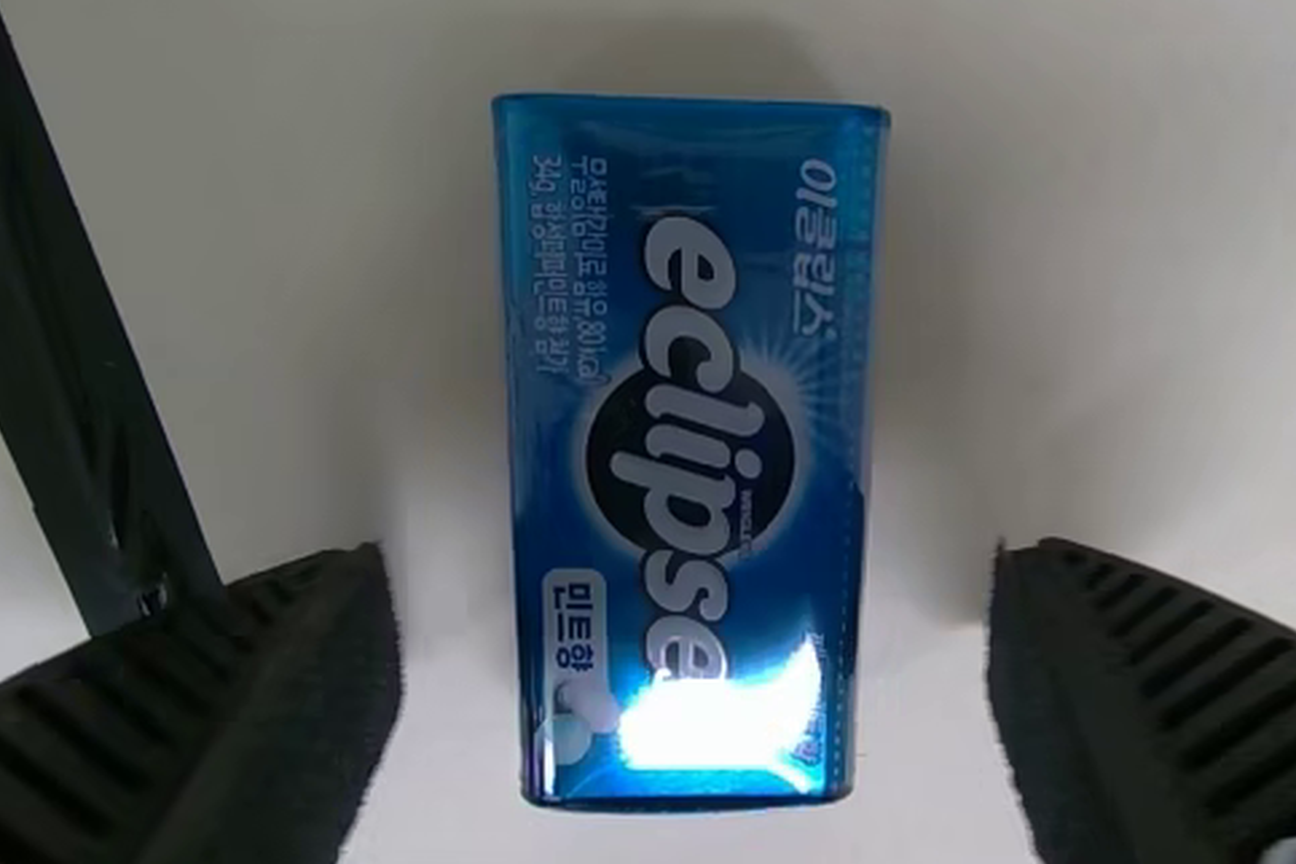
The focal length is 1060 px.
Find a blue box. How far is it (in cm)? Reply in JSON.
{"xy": [688, 240], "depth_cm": 10.3}
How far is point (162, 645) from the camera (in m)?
0.093
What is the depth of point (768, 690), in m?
0.117
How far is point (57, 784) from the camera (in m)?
0.075
